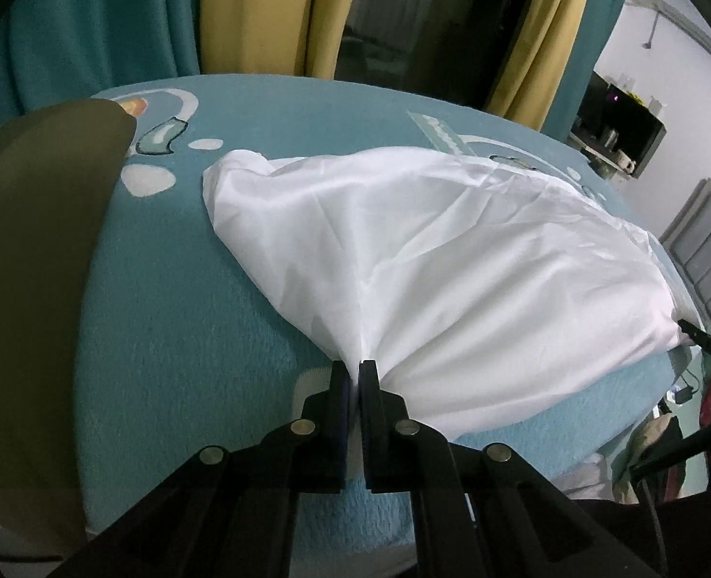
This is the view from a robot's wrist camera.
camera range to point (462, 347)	13.6 cm.
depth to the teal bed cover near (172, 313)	12.4 cm.
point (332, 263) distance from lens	15.0 cm.
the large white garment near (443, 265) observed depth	17.0 cm.
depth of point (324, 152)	23.9 cm.
